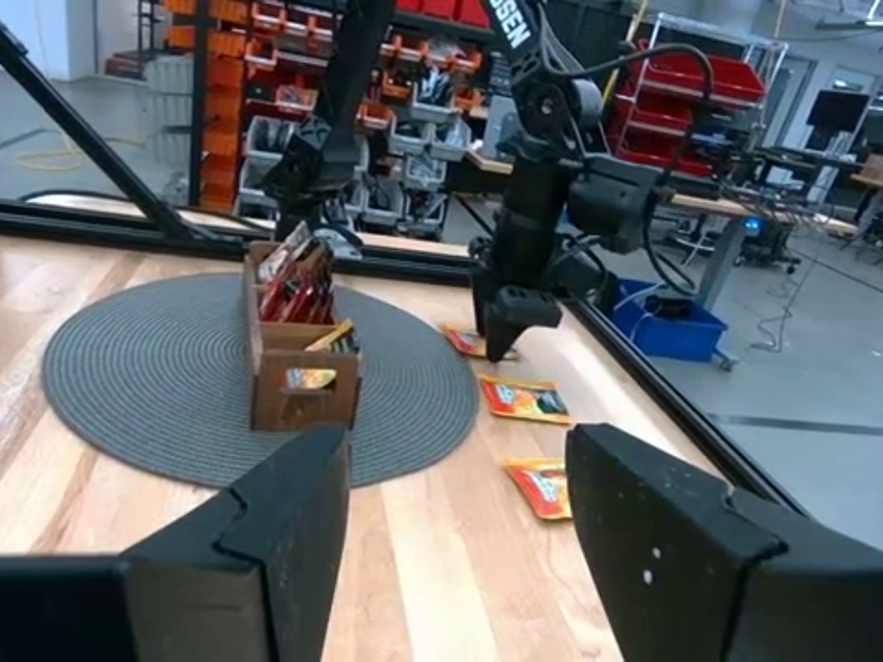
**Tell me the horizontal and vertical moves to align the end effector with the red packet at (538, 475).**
right by 9.1 cm and down by 20.4 cm

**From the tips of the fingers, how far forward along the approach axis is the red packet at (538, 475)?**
~28.3 cm

